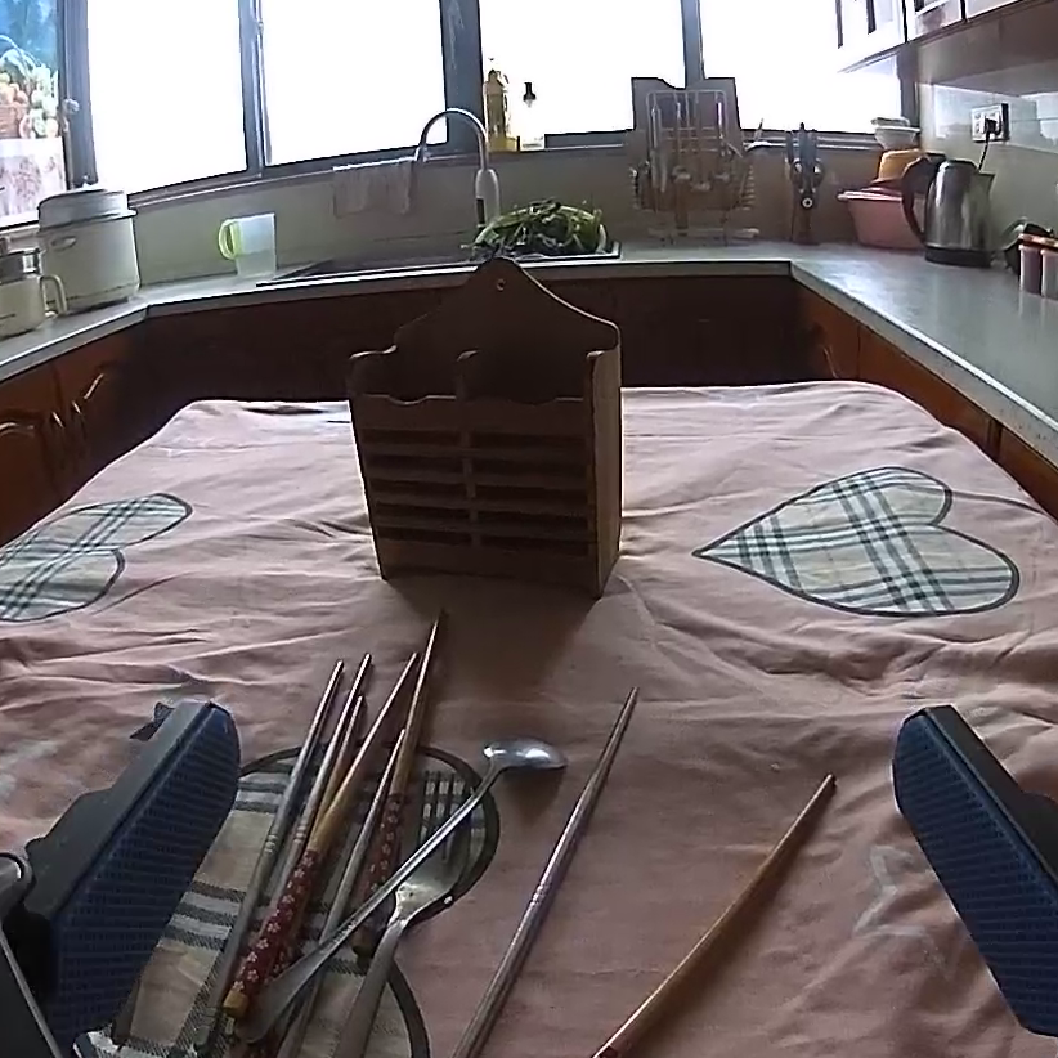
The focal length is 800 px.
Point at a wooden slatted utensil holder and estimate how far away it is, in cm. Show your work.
Location: (491, 457)
Opposite edges: (485, 260), (485, 578)
Size in pixels = 578 − 260 = 318 px
True size ≈ 19.2 cm
Depth = focal length × true size / size in pixels = 800 × 19.2 / 318 = 48.3 cm
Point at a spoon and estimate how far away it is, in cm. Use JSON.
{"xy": [416, 869], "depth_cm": 26.6}
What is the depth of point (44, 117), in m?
1.982
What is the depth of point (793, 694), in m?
0.345
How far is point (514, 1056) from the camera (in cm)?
19.3
